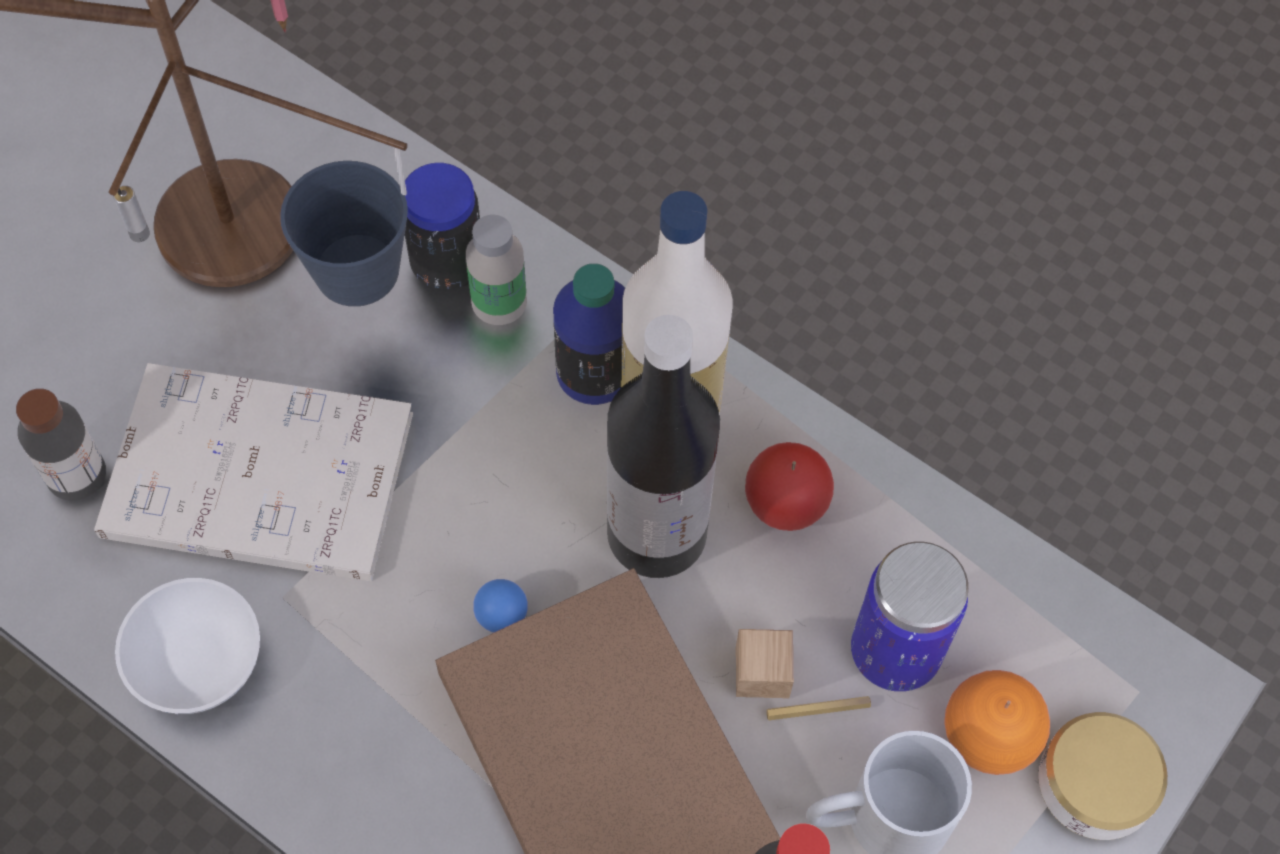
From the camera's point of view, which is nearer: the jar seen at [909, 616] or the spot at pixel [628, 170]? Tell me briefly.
It looks like the jar seen at [909, 616] is nearer.
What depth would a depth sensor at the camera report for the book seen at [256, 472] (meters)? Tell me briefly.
The depth is 1.43 m.
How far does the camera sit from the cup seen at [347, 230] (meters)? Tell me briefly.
The cup seen at [347, 230] sits about 1.43 m away.
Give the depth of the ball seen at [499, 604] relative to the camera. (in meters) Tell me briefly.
Somewhere near 1.36 m.
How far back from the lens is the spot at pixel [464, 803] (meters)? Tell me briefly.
1.34 m or so.
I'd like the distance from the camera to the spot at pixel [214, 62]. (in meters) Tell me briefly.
Close to 1.63 m.
